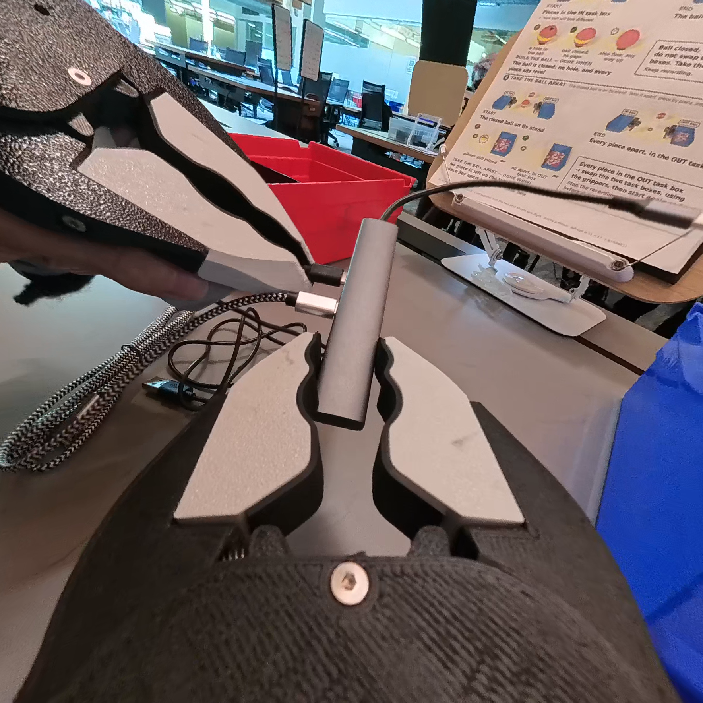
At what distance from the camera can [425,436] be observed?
8.0cm

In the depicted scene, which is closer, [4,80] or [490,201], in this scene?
[4,80]

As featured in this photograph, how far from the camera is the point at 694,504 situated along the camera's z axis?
0.404ft

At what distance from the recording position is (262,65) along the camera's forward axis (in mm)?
4171

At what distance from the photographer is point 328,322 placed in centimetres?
32.2

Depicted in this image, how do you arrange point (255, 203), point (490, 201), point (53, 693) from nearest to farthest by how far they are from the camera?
point (53, 693)
point (255, 203)
point (490, 201)

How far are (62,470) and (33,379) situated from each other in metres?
0.077

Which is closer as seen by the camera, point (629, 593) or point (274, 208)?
point (629, 593)

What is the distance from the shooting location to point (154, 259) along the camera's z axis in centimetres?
12.3

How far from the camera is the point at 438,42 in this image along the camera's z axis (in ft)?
5.306

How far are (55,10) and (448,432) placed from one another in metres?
0.180

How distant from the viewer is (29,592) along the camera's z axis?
124 mm

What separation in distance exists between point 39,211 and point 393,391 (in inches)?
4.52

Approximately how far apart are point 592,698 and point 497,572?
0.051 feet

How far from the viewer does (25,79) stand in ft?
0.302

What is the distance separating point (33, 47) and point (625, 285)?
0.444 m

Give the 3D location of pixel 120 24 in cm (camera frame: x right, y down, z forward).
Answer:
(-325.6, -460.6, 461.7)

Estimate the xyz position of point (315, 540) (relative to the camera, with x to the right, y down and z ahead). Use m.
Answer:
(-0.018, 0.097, 0.161)

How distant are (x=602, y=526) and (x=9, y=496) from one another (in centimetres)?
31.9

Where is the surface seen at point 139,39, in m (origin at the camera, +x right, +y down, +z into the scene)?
(-3.011, -4.424, 4.650)

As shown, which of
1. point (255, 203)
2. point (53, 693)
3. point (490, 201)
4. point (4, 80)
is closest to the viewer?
point (53, 693)

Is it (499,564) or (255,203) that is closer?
(499,564)

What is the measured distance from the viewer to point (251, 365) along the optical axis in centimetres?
25.0
